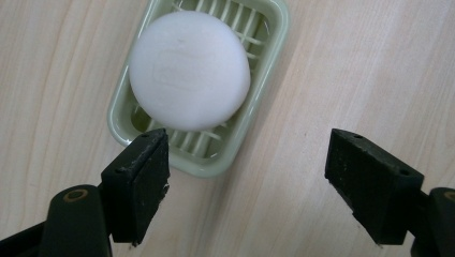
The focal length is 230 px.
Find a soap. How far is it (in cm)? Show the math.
Position in the image: (188, 69)
Opposite edges: (129, 71), (249, 71)
Span in pixels = 249 - 129 = 120 px
Actual span ~ 6.4 cm
Distance from the camera = focal length * actual span / span in pixels = 230 * 6.4 / 120 = 12.3 cm
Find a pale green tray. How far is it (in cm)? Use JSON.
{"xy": [203, 150], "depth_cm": 16.1}
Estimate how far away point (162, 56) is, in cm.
11.9
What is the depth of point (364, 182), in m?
0.078
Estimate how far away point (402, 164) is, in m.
0.069
